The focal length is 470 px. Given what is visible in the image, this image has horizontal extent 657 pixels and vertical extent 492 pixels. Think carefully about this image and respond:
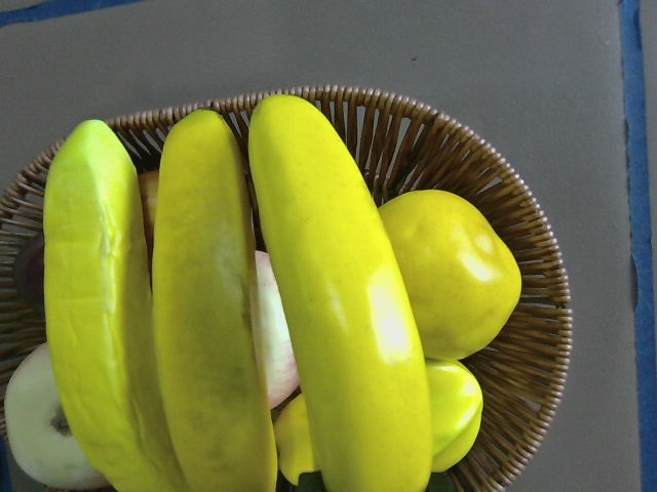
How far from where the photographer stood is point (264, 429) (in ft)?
0.587

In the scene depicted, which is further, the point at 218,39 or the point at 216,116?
the point at 218,39

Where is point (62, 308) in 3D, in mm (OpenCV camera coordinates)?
(-106, 25, 188)

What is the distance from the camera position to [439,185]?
0.240 m

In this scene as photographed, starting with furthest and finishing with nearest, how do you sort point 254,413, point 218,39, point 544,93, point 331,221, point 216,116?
point 218,39 > point 544,93 > point 216,116 > point 254,413 > point 331,221

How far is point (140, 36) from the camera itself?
0.910ft

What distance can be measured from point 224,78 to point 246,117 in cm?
5.5

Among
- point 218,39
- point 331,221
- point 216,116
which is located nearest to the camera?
point 331,221

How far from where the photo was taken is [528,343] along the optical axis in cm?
23.1

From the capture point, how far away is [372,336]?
4.59 inches

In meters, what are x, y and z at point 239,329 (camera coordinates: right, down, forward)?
(-0.033, 0.031, 0.172)

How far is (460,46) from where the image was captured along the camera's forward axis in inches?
9.97

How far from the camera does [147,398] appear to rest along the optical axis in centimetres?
19.4

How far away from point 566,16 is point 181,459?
0.275 meters

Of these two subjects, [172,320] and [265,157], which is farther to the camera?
[172,320]

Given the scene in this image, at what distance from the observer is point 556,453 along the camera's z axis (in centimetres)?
26.5

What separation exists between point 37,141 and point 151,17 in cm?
10.5

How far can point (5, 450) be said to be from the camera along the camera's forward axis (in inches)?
12.47

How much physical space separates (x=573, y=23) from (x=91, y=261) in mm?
258

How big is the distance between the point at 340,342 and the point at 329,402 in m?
0.016

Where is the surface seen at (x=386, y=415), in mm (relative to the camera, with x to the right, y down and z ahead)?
(14, 42, 115)

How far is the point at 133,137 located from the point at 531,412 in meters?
0.240

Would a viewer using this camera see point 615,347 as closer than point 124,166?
No
